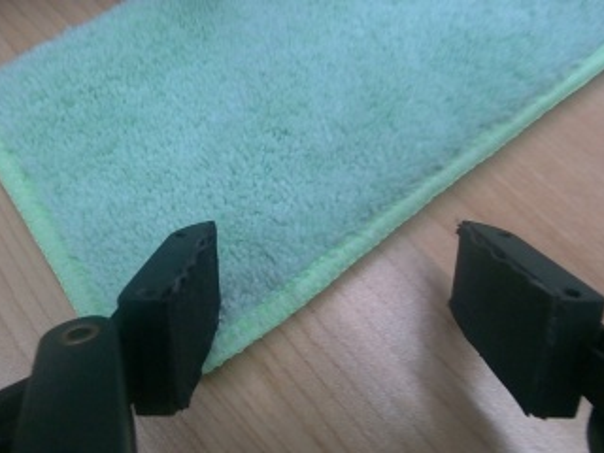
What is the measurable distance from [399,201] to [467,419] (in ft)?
0.19

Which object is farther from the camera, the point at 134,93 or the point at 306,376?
the point at 134,93

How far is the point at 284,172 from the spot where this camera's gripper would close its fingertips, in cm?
2.8

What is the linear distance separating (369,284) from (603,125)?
0.315 ft

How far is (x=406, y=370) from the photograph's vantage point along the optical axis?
0.10 m

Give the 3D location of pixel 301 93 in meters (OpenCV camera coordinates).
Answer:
(0.000, -0.044, 0.137)

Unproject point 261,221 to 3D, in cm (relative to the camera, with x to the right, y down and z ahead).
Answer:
(-1.0, -0.1, 10.2)

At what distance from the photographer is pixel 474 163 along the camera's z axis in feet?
0.41

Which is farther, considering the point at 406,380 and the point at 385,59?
the point at 385,59

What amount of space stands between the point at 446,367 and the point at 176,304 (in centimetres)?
7.1

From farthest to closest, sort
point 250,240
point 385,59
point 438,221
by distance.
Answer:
point 385,59 → point 438,221 → point 250,240

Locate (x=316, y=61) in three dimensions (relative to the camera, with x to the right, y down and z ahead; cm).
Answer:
(0.5, -5.7, 14.2)

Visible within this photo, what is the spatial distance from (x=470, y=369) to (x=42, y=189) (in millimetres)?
134

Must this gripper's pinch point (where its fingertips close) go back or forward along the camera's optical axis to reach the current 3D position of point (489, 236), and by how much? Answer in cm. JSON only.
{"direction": "back", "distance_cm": 3.1}

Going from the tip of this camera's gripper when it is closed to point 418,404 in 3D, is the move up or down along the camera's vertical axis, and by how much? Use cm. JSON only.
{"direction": "down", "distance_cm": 3.7}

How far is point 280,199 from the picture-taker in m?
0.10

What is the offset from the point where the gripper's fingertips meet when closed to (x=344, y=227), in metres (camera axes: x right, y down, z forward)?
(0.003, -0.006, 0.000)

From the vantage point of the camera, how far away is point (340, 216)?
10.9 centimetres

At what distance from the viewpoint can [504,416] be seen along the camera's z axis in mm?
97

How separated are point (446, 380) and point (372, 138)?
2.83 inches

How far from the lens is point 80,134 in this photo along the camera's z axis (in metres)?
0.12

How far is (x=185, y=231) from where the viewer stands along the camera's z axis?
8.9cm

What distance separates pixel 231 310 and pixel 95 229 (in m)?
0.04

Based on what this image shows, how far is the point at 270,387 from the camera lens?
102 mm

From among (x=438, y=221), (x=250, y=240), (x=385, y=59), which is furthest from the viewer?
(x=385, y=59)

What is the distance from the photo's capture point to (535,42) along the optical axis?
14.0cm

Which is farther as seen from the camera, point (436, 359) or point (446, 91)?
point (446, 91)
